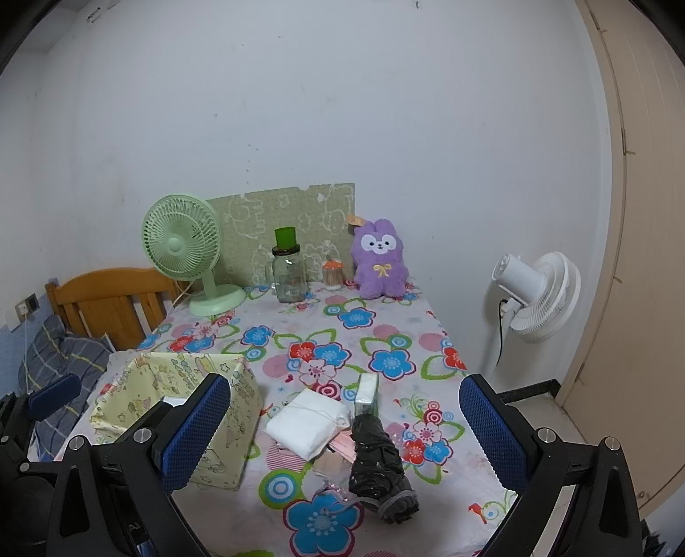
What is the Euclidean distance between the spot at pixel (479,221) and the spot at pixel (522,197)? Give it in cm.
roughly 19.9 centimetres
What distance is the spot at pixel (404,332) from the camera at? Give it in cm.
54.3 centimetres.
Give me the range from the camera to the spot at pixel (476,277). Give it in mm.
About 843 millimetres from the camera.
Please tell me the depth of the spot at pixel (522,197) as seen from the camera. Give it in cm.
It's about 74.5 centimetres away.
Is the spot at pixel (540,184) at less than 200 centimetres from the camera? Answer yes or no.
yes
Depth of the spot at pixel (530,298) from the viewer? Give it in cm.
Around 65.7 centimetres.
